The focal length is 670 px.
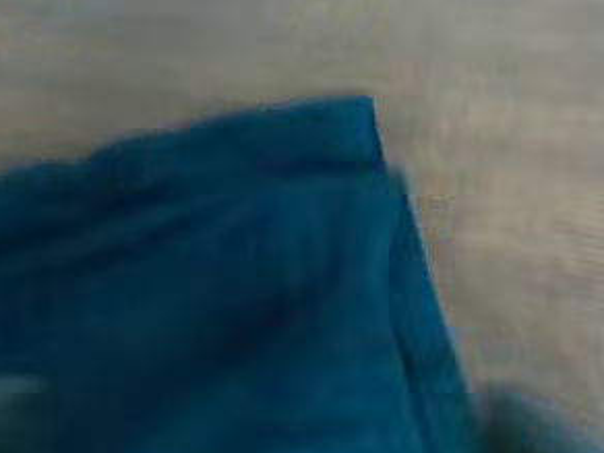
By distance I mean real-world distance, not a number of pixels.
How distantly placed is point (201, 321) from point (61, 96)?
0.133m

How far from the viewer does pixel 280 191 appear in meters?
0.252

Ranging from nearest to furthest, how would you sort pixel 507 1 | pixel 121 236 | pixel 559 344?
pixel 559 344
pixel 121 236
pixel 507 1

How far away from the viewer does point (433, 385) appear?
0.723 ft

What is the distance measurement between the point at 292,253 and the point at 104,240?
7.5cm

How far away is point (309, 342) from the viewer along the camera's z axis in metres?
0.230

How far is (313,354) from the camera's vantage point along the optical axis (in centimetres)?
22.7

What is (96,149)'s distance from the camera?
0.283m

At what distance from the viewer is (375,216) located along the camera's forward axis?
24.5 centimetres

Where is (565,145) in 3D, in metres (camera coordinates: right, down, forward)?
(0.097, -0.030, 0.253)

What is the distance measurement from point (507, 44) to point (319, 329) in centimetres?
14.0

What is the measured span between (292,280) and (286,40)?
11.3cm

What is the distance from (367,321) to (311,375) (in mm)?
26

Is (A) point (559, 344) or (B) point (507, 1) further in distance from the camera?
(B) point (507, 1)

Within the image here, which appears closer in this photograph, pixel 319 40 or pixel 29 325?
pixel 29 325

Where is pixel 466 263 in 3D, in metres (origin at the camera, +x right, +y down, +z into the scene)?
(0.057, 0.013, 0.242)

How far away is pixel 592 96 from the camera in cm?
25.9

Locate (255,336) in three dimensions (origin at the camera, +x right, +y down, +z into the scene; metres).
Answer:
(-0.016, 0.037, 0.234)

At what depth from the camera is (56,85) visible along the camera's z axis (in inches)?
11.78

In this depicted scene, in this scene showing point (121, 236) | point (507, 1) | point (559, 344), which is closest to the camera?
point (559, 344)

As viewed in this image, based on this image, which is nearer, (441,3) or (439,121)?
(439,121)

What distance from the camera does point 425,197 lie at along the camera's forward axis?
0.253 m

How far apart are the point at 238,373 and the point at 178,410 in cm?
2.3
